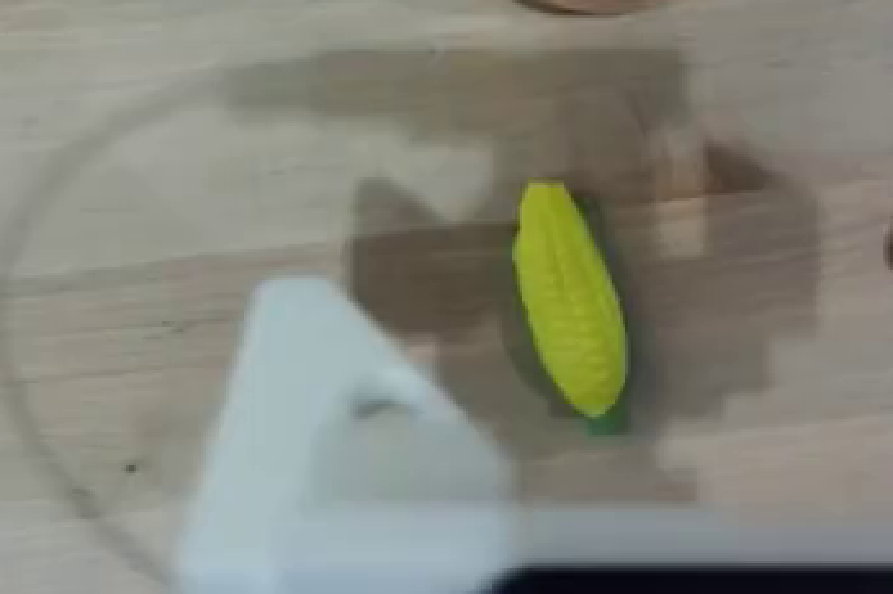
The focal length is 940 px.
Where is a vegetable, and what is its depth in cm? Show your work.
Position in the image: (570, 294)
Opposite edges: (541, 180), (603, 430)
Apparent span = √((603 − 541)² + (430 − 180)²) = 258 px
True span ≈ 9.3 cm
Depth = focal length × true span / apparent span = 940 × 9.3 / 258 = 33.9 cm
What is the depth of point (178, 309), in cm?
35.1
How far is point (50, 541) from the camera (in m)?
0.35
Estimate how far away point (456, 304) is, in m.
0.36
